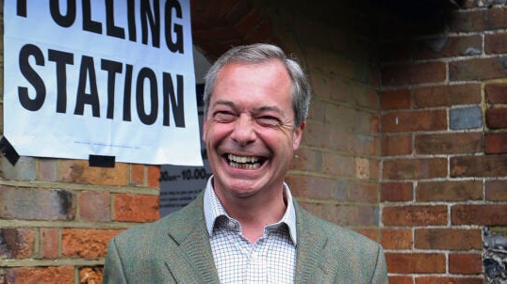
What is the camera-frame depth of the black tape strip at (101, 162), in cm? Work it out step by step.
Opposite edges: (88, 160), (115, 162)
Physical size across the view ≈ 8.7 cm
Size in the image = √((115 - 88)² + (162 - 160)²) = 27 px
Focal length ≈ 890 px
Distance = focal length · physical size / size in the image = 890 · 8.7 / 27 = 286.8 cm
